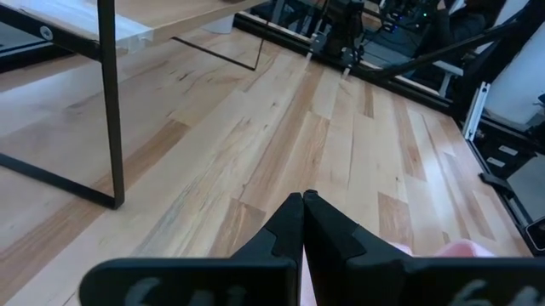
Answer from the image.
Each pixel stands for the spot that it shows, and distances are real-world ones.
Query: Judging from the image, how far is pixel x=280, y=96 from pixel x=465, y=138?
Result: Straight-line distance, pixel x=280, y=96 to pixel x=465, y=138: 467 mm.
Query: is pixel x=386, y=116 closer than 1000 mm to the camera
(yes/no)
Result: yes
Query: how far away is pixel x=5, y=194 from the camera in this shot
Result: Relative to the camera, pixel x=5, y=194 sits at a depth of 224 mm.
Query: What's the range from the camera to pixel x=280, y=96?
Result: The estimated depth of pixel x=280, y=96 from the camera is 514 mm.
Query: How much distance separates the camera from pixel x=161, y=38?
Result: The z-distance from the camera to pixel x=161, y=38 is 196 mm.
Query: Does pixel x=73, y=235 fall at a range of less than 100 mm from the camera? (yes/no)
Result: no
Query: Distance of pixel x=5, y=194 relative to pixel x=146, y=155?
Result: The actual distance between pixel x=146, y=155 and pixel x=5, y=194 is close to 116 mm.
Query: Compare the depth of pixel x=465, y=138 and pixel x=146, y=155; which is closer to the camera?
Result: Pixel x=465, y=138 and pixel x=146, y=155 differ in depth, and the closer of them is pixel x=146, y=155.
